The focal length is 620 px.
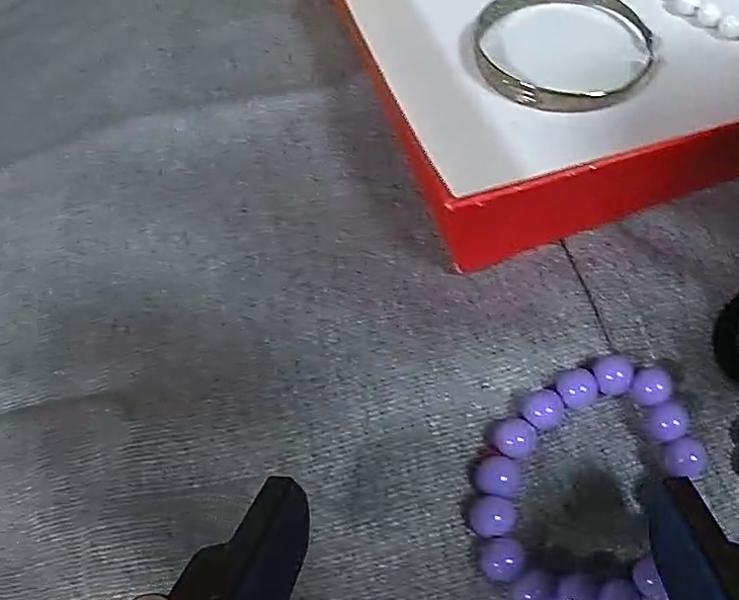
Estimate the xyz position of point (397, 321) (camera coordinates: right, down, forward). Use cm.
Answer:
(0.7, 0.5, 15.8)

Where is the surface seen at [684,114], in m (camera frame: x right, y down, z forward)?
(0.097, -0.060, 0.171)

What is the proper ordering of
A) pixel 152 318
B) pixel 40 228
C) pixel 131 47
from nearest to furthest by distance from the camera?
pixel 152 318, pixel 40 228, pixel 131 47

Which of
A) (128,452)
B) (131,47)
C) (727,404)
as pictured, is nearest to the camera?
(727,404)

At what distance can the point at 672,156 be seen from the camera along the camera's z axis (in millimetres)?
141

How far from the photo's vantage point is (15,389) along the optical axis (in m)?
0.173

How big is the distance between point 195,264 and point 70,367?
0.050m

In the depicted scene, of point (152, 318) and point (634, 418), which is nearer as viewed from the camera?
point (634, 418)

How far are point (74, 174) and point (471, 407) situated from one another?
0.172 m

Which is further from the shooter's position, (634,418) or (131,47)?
(131,47)

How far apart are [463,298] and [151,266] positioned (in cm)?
9.6

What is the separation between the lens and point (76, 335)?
178 millimetres

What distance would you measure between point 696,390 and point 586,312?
34 millimetres

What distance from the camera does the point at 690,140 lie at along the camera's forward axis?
137 millimetres

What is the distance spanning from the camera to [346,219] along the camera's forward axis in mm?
179

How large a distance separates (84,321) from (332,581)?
0.360 feet

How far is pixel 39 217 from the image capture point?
0.684ft

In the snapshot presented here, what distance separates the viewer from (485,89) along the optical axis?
19.1cm

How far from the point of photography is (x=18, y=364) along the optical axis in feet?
0.581

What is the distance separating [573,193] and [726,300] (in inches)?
1.96

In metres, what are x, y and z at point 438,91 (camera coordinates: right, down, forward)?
(0.021, -0.068, 0.194)

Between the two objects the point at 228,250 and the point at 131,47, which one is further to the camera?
the point at 131,47

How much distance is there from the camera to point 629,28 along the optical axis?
0.193 meters
